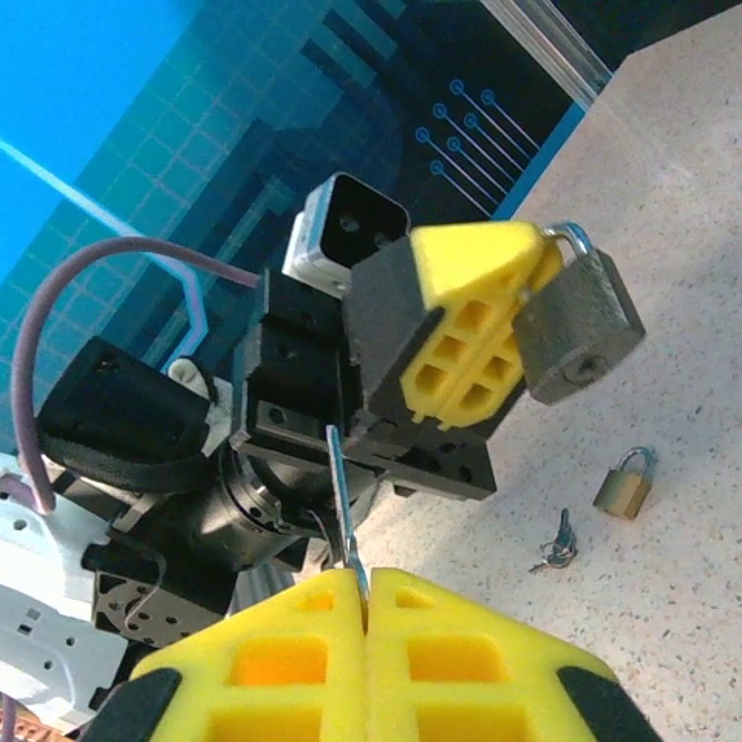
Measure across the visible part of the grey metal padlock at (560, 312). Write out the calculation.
True size ≈ 3.1 cm
Endpoints: (515, 333), (624, 283)
Size in pixels = √((624 - 515)² + (333 - 283)²) = 120 px
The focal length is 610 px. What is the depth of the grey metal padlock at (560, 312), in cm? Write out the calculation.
Depth = focal length · true size / size in pixels = 610 · 3.1 / 120 = 15.8 cm
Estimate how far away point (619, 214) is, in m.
0.52
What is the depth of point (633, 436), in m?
0.36
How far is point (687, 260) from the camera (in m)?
0.41
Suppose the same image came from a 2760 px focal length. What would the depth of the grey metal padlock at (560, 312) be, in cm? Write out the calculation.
Depth = focal length · true size / size in pixels = 2760 · 3.1 / 120 = 71.3 cm
